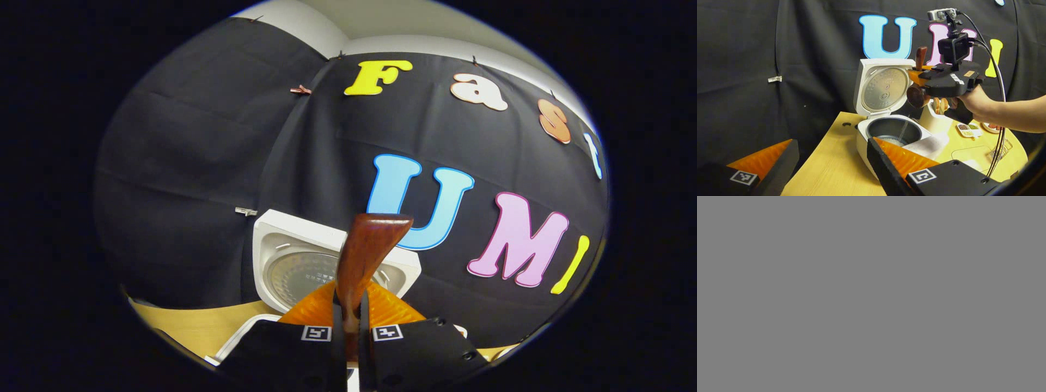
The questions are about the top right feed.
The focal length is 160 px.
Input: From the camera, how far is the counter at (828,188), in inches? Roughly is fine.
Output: The counter at (828,188) sits about 16 in away.
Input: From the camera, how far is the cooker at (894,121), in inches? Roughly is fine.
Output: The cooker at (894,121) sits about 25 in away.
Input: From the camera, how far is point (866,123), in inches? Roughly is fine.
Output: Point (866,123) sits about 23 in away.
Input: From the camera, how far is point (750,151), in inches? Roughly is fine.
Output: Point (750,151) sits about 25 in away.
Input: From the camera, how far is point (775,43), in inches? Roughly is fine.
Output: Point (775,43) sits about 28 in away.
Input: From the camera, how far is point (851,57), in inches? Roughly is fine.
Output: Point (851,57) sits about 33 in away.
